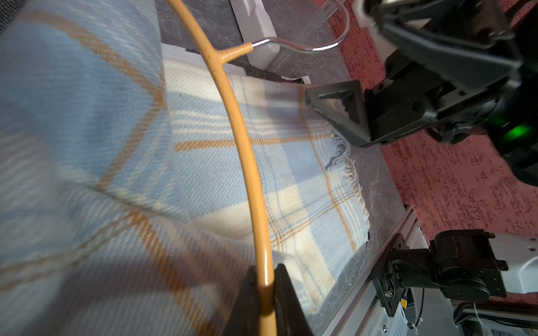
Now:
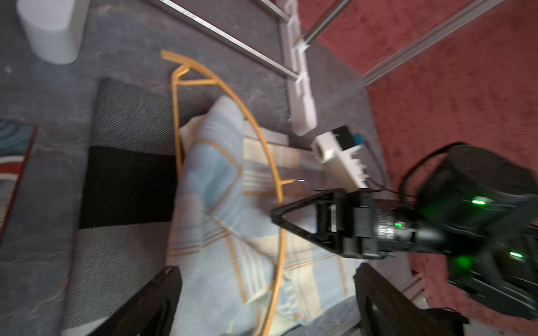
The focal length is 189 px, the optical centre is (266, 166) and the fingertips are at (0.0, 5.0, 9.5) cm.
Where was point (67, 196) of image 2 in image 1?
out of view
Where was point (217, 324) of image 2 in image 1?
out of view
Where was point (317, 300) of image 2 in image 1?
[324, 268]
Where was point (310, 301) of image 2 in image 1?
[317, 273]
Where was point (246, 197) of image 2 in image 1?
[185, 151]
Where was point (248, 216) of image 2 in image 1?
[194, 176]
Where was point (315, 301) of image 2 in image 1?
[323, 270]
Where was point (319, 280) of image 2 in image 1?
[322, 243]
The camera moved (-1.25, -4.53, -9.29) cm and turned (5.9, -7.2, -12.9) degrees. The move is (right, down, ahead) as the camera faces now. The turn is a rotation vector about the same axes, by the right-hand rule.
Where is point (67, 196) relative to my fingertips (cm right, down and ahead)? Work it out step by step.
In image 1: out of view, so can't triangulate
Estimated depth ≈ 17.4 cm
Right of the camera ≈ -18.5 cm
Down from the camera ≈ 2.6 cm
From the fingertips = (right, down, depth) - fingertips = (-18.5, 2.6, 17.4) - (0.0, 5.0, 9.5) = (-18.5, -2.4, 7.9) cm
Would closing now pinch that exact spot? no
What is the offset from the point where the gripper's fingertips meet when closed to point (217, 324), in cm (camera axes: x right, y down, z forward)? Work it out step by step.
In image 1: out of view, so can't triangulate
Estimated depth ≈ 16.4 cm
Right of the camera ≈ -4.3 cm
Down from the camera ≈ 12.9 cm
From the fingertips = (right, down, depth) - fingertips = (-4.3, 12.9, 16.4) - (0.0, 5.0, 9.5) = (-4.3, 7.9, 6.9) cm
Would closing now pinch that exact spot? no
